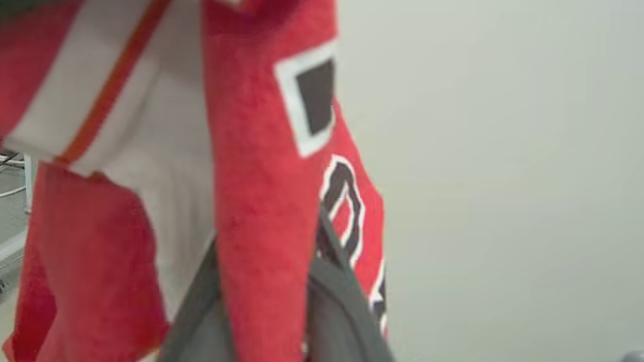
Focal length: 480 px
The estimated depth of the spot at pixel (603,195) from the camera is 55.4cm.
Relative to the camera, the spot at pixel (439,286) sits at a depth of 65.8cm.
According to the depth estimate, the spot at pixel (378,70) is 58.1cm from the camera.
